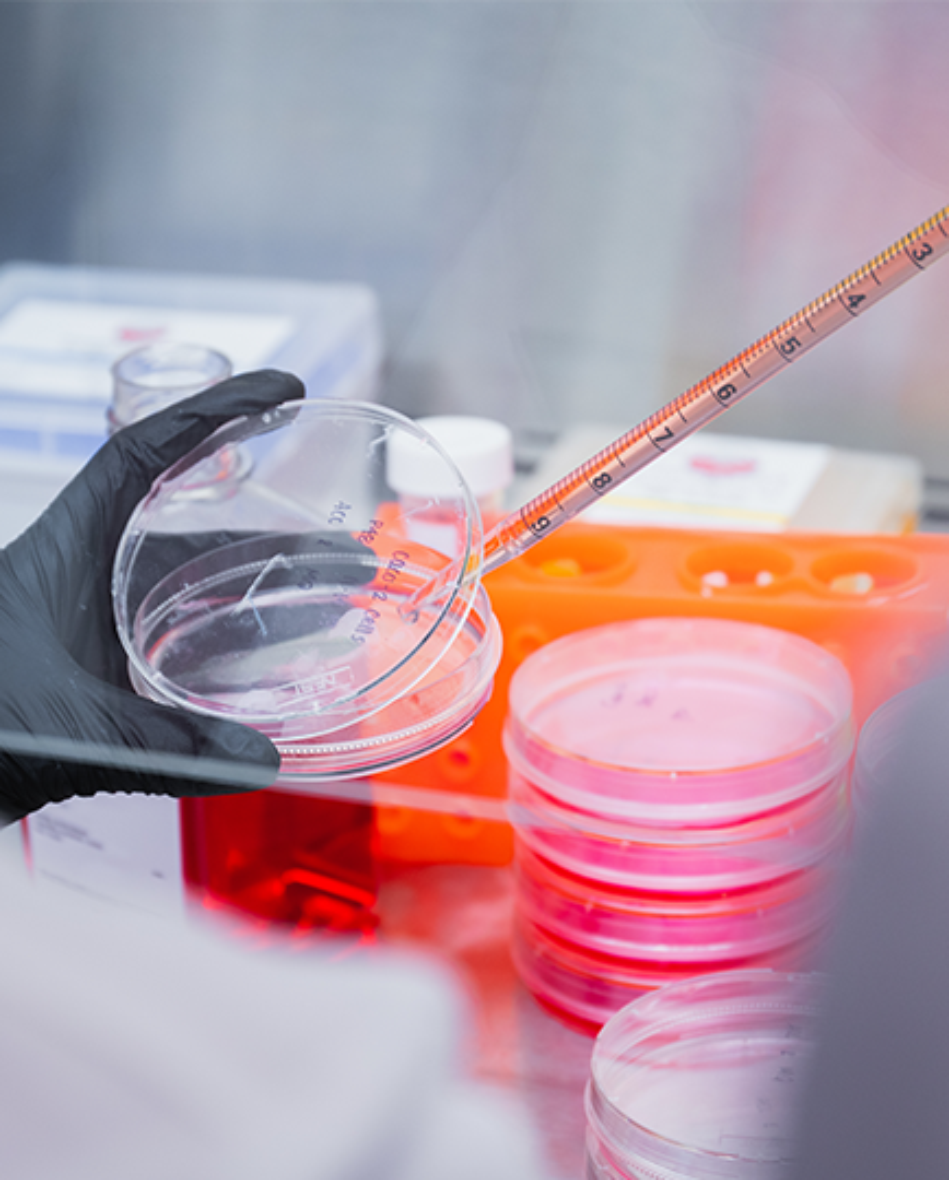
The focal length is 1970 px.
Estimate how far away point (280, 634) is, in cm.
49.3
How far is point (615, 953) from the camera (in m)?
0.509
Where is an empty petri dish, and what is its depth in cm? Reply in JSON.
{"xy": [307, 591], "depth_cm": 50.5}
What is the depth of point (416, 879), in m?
0.572
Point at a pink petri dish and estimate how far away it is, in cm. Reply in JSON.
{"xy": [681, 720], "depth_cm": 53.6}
